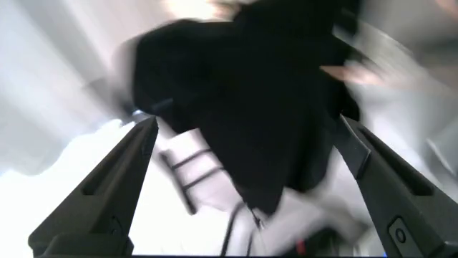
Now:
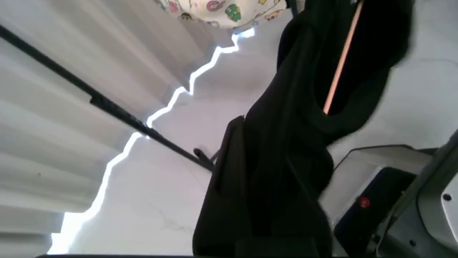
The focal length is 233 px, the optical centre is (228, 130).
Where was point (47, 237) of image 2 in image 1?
out of view
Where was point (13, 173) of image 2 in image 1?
out of view
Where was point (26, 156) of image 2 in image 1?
out of view
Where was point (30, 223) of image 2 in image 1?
out of view
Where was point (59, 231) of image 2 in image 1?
out of view
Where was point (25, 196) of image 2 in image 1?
out of view
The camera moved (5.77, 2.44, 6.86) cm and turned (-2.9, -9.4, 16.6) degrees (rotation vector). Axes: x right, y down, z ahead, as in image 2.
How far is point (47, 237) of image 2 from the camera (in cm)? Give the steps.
In image 1: out of view, so can't triangulate
Depth by eye ≈ 129.5 cm
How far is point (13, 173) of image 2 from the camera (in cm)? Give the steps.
In image 1: out of view, so can't triangulate
Depth by eye ≈ 105.8 cm
